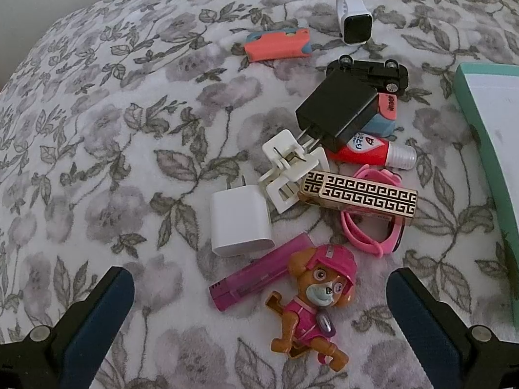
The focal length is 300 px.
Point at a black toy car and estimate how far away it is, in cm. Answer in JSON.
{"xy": [388, 74], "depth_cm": 22.7}
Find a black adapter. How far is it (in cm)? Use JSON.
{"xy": [342, 105], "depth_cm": 19.8}
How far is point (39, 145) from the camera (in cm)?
33.6
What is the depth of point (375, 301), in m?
0.180
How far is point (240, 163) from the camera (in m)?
0.249
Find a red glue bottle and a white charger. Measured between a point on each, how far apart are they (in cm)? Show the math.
Red glue bottle: at (363, 149), depth ≈ 21.1 cm
White charger: at (239, 211), depth ≈ 20.2 cm
Gap in the image plane ≈ 10.0 cm
Depth gap = 21.1 - 20.2 = 0.9 cm
Total distance = √(gap in the image plane² + depth gap²) = √(10.0² + 0.9²) = 10.0 cm
